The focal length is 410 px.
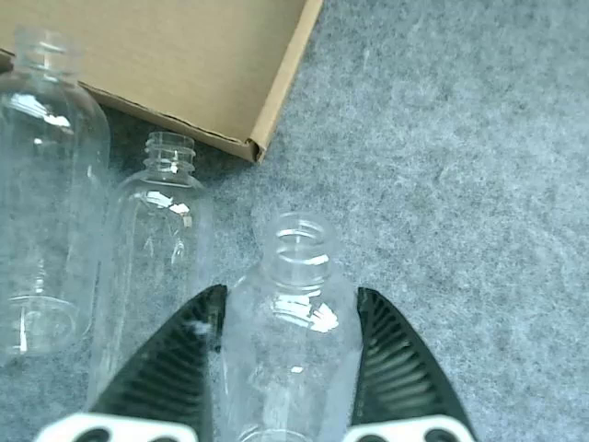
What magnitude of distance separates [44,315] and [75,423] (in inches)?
5.15

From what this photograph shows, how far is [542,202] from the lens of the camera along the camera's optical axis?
0.201 m

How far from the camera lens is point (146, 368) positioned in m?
0.088

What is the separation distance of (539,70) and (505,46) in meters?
0.021

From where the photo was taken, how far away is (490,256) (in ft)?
0.649

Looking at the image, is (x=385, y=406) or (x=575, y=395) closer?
(x=385, y=406)

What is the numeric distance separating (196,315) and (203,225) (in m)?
0.083

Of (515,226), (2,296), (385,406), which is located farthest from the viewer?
(515,226)

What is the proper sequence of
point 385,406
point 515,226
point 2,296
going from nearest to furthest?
point 385,406
point 2,296
point 515,226

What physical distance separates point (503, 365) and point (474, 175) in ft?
0.298

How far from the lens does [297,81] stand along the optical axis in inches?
7.57

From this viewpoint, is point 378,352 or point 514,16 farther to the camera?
point 514,16

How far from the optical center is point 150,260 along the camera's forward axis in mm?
184

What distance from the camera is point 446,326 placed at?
195mm

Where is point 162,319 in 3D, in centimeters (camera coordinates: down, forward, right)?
(4.3, 18.4, -6.3)

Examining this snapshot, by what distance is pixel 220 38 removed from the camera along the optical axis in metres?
0.189

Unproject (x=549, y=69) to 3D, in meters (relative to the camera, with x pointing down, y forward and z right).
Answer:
(-0.075, 0.204, 0.120)

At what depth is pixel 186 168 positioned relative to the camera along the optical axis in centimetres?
18.4

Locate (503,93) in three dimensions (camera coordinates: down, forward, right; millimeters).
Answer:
(-62, 201, 96)

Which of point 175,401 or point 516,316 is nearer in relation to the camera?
point 175,401

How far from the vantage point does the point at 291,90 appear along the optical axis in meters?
0.192

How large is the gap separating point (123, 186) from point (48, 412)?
10.2 centimetres

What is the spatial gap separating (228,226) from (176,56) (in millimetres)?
80
